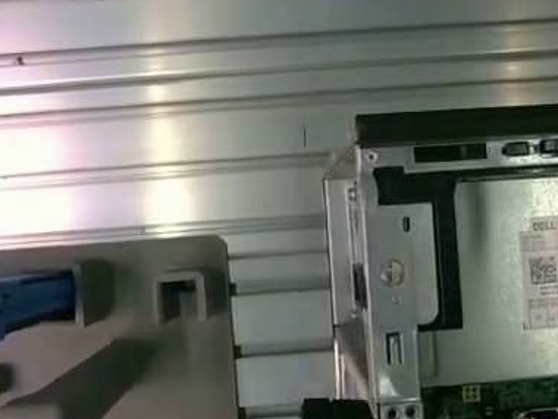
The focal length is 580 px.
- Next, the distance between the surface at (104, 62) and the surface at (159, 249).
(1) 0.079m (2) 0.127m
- 2
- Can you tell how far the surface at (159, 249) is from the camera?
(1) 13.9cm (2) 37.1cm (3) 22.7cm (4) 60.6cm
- 2
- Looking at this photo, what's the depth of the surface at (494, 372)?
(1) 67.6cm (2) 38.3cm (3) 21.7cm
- 3
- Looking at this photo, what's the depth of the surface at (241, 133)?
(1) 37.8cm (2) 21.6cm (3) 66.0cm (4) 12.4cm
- 1
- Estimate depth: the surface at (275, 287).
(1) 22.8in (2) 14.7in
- 2
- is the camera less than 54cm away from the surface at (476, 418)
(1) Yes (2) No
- 1
